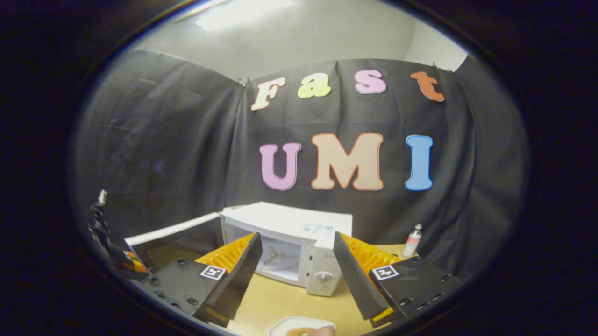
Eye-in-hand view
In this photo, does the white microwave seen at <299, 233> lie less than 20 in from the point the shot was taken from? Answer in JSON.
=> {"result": true}
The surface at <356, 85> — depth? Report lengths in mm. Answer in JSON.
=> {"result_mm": 672}
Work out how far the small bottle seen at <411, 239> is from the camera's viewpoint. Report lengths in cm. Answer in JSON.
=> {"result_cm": 44.2}
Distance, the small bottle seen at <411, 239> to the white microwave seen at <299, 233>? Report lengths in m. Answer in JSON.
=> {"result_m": 0.516}
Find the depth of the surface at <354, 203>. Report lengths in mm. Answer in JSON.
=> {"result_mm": 671}
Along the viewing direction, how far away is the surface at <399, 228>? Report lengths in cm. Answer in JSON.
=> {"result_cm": 57.2}
